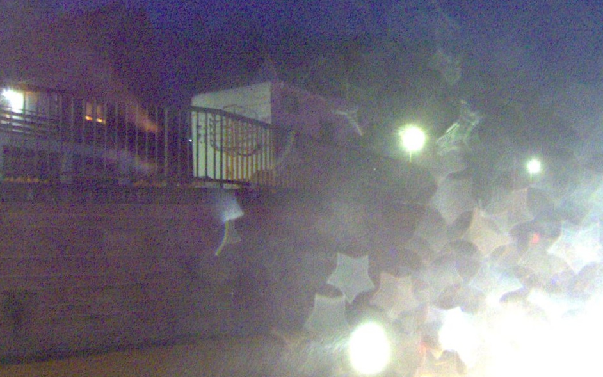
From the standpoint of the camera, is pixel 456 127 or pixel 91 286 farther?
pixel 456 127

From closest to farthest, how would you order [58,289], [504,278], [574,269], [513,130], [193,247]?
[504,278], [574,269], [58,289], [193,247], [513,130]

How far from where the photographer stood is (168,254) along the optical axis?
7.45 m

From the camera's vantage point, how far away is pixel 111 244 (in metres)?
6.99

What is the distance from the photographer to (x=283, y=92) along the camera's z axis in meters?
14.2

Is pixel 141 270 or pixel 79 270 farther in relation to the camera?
pixel 141 270

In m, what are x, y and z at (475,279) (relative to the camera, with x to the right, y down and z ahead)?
(1.31, 0.66, 4.84)

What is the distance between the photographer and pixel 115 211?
23.1 feet

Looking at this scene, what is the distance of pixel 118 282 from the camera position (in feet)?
23.1

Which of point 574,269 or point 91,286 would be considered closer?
point 574,269

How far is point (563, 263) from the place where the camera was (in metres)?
5.65

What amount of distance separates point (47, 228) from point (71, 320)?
98 cm

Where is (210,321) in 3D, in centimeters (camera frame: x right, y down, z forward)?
(-113, 159, 777)

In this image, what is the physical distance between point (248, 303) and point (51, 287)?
8.88 ft

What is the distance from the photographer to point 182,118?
25.8 ft

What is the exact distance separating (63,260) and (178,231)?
56.9 inches

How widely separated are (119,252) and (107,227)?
11.8 inches

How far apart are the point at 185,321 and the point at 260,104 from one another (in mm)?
7191

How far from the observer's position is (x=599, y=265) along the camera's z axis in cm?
540

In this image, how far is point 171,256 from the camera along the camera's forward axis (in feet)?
24.5

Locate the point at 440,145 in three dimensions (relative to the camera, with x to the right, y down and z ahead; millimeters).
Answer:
(13885, -4099, 64876)

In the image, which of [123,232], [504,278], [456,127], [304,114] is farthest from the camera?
[456,127]

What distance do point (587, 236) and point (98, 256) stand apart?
15.9 ft
